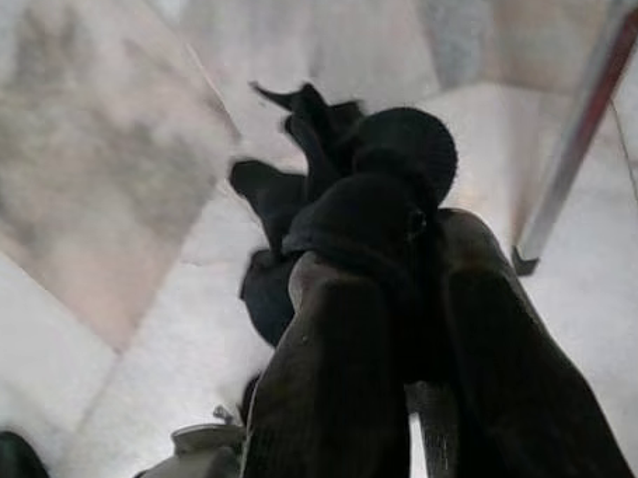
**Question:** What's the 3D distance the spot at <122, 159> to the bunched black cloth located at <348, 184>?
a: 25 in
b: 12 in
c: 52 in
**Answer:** a

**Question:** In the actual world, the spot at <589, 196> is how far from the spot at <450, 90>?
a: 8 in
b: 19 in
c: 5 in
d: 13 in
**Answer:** a

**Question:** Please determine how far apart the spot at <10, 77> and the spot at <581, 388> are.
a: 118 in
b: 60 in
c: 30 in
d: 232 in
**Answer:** c

